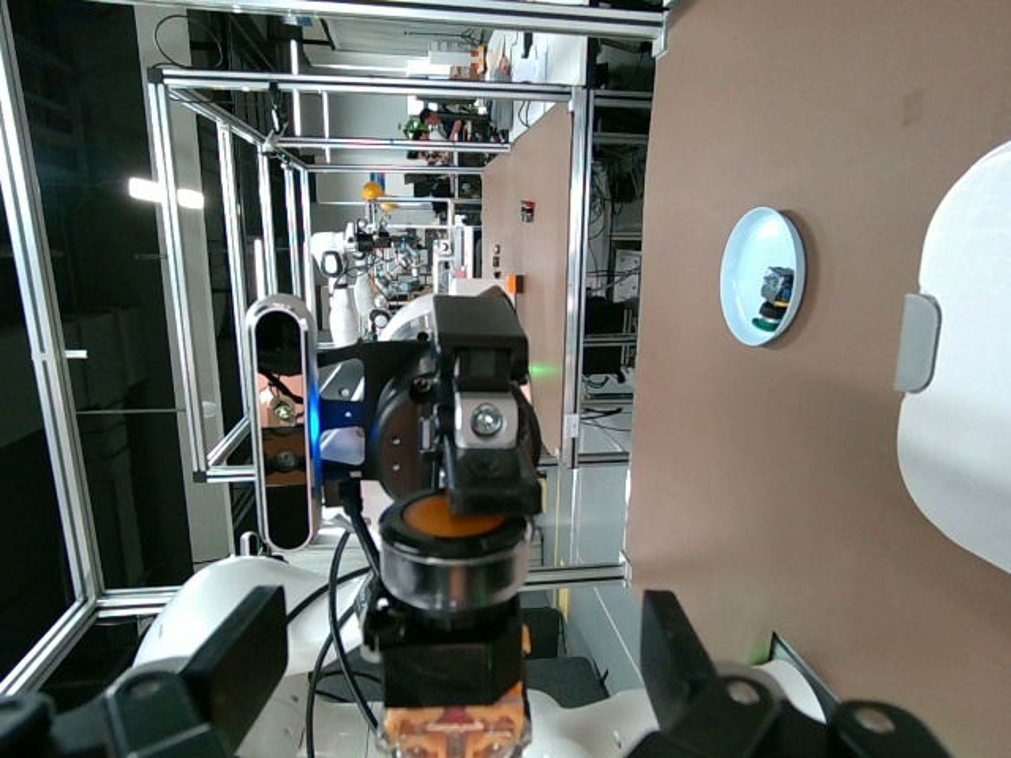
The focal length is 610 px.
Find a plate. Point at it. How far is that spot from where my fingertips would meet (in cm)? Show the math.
Where the fingertips would meet: pixel (468, 604), depth ≈ 16.4 cm
Plate: pixel (763, 245), depth ≈ 83.0 cm
Forward = object depth - fingertip depth = 83.0 - 16.4 = 66.6 cm
Right of the fingertips ≈ 35.8 cm
Down from the fingertips ≈ -24.5 cm
Total distance = √(forward² + right² + down²) = √(66.6² + 35.8² + (-24.5)²) = 79.5 cm
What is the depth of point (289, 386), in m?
0.274
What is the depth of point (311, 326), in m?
0.274
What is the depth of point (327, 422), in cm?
29.7
